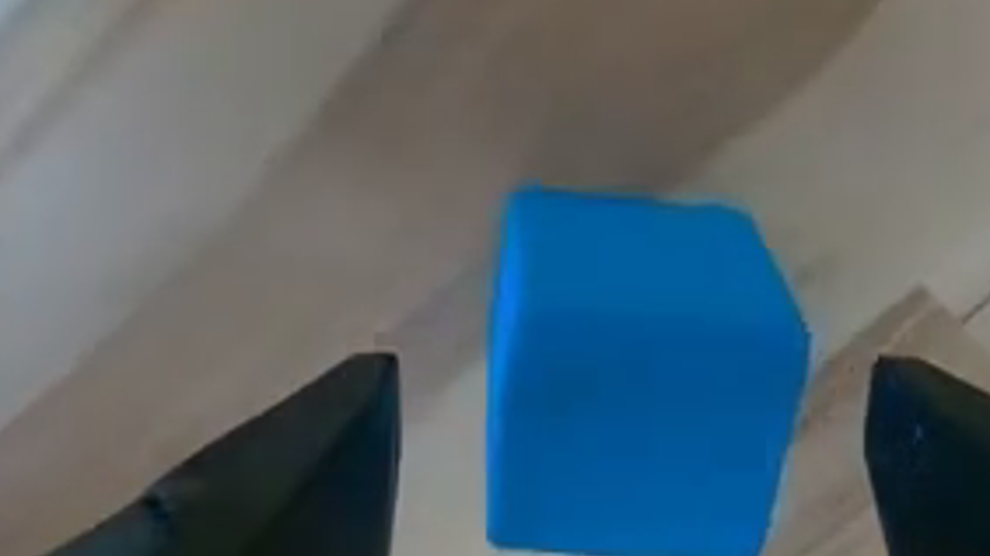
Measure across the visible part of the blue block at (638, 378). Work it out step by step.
Real span ~ 3.1 cm
Endpoints: (491, 365), (798, 393)
Span in pixels = sqrt((798 - 491)**2 + (393 - 365)**2) = 308 px
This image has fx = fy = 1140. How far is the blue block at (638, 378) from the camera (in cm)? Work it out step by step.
Distance from the camera = focal length * real span / span in pixels = 1140 * 3.1 / 308 = 11.5 cm
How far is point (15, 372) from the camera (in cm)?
14.5
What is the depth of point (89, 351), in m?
0.144
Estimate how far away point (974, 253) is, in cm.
14.3
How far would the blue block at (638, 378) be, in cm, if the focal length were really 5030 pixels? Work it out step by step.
Distance from the camera = focal length * real span / span in pixels = 5030 * 3.1 / 308 = 50.6 cm
